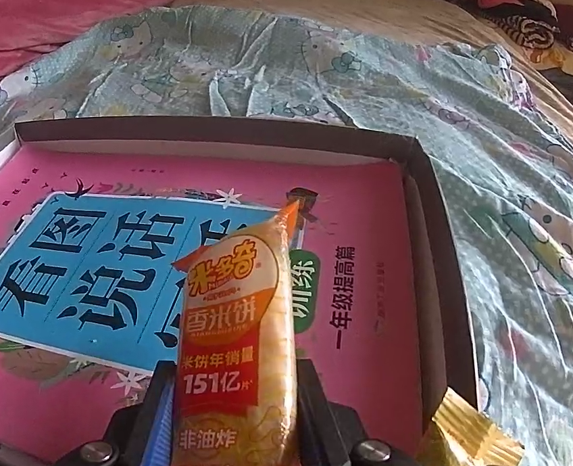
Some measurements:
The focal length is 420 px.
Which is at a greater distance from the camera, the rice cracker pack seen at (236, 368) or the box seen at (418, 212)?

box

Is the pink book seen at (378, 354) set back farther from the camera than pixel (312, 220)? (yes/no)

No.

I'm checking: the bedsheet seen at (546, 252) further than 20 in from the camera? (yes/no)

No.

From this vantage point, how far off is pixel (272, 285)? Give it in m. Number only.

0.108

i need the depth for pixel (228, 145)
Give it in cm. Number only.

27.0

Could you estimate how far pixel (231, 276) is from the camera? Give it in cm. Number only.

11.2

